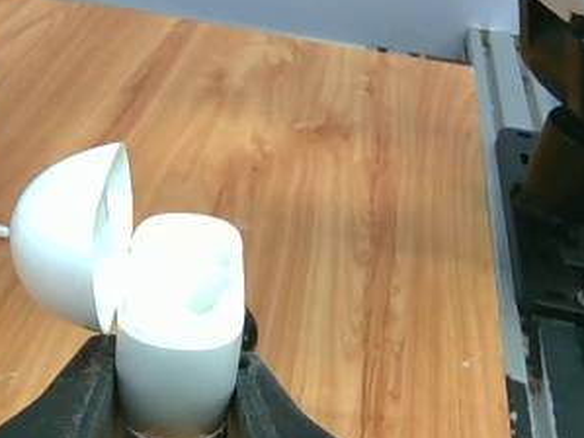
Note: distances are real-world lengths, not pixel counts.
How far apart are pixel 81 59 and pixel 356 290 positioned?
1.044 ft

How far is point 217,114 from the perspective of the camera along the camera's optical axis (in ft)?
1.846

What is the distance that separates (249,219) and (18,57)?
0.265 m

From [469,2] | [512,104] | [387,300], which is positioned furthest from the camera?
[469,2]

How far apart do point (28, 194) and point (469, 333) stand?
0.329 metres

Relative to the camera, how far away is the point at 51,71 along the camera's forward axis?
581 mm

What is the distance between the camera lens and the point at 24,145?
490mm

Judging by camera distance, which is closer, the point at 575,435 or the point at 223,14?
the point at 575,435

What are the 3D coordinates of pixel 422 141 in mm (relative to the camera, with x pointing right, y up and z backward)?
(92, 55, -572)

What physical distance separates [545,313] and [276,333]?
151 mm

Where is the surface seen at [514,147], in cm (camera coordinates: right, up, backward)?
(15.5, 4.9, -57.1)

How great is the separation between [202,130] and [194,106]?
0.111 feet

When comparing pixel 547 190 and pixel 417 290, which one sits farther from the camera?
pixel 547 190

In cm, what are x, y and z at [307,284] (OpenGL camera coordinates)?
(0.8, -3.6, -42.2)

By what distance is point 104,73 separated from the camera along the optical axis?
1.938 ft

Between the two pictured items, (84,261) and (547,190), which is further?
(547,190)

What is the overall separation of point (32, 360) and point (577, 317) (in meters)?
0.287

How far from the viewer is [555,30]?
1.373 ft

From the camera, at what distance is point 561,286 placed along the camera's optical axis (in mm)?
444

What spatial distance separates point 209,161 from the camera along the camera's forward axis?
0.508 meters

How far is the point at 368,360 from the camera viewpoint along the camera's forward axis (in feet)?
1.256

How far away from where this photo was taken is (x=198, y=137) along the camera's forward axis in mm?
532

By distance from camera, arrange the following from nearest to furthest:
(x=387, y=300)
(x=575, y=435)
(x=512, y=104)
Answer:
(x=575, y=435)
(x=387, y=300)
(x=512, y=104)
